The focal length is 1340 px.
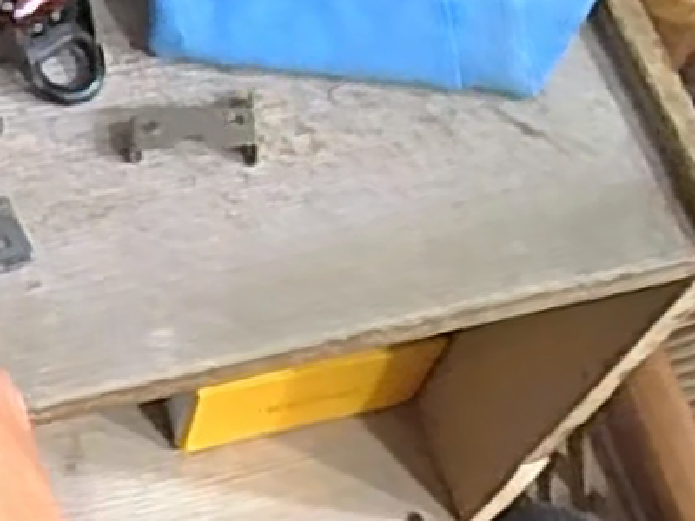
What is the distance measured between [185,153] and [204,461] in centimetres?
28.0

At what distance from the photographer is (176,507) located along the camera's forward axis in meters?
0.621

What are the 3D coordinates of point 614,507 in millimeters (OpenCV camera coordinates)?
(180, 169, 948)

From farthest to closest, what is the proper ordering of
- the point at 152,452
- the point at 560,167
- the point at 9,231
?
the point at 152,452 > the point at 560,167 > the point at 9,231

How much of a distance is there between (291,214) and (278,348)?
0.135 ft

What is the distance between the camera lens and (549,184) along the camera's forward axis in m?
0.399

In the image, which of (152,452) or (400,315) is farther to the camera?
(152,452)

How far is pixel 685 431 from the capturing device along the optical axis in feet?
2.863

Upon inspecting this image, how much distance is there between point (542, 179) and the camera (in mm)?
399

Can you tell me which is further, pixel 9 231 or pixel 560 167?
pixel 560 167

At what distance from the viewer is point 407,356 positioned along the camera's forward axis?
0.596m

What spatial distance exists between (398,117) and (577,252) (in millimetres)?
66

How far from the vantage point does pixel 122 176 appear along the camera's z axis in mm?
377

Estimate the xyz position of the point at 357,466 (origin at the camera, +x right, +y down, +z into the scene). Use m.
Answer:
(0.004, 0.099, 0.650)

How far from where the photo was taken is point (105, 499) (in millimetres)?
616

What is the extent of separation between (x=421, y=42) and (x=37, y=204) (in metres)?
0.121

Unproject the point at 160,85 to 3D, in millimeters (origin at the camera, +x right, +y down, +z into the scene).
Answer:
(-56, -52, 396)

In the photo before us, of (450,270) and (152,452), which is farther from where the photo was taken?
(152,452)

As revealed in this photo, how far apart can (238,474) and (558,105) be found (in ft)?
0.922

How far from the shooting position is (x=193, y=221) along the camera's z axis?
0.375 m

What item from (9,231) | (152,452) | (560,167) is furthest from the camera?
(152,452)

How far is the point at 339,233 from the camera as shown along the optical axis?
1.244 ft

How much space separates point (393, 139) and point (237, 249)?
0.202ft
